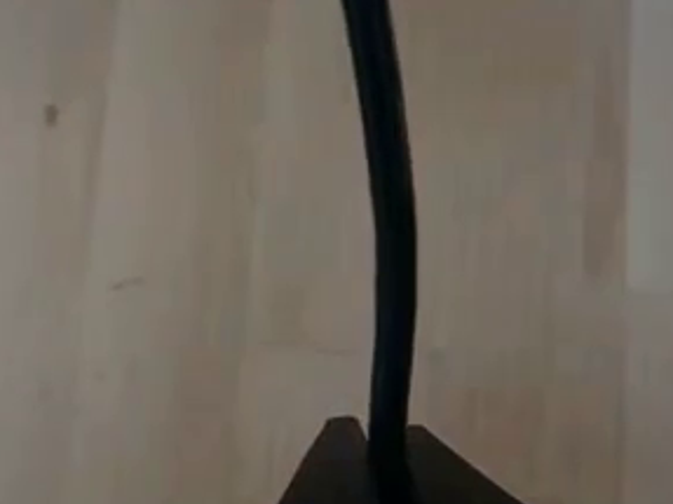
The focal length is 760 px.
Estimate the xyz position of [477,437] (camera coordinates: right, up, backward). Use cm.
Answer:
(3.2, -4.2, -17.0)

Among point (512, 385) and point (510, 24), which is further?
point (510, 24)

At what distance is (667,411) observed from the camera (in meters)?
0.165

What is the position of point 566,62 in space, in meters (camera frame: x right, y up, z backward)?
(0.055, 0.045, -0.188)

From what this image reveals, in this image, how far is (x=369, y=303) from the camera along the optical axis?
0.183 meters

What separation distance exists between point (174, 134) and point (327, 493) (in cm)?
14.2

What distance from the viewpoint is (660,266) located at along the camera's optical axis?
0.173 metres

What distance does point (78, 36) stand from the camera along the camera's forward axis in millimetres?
213

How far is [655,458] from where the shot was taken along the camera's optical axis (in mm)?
163

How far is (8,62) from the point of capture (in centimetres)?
21.6

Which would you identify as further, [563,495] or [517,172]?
[517,172]

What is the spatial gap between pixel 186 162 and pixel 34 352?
0.063 m

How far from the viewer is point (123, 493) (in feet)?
0.592

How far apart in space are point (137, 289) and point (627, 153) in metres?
0.123

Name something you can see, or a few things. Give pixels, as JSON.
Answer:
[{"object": "cord", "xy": [381, 404]}]

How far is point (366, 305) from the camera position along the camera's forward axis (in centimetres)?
18.3

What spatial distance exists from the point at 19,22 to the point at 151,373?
0.109 meters
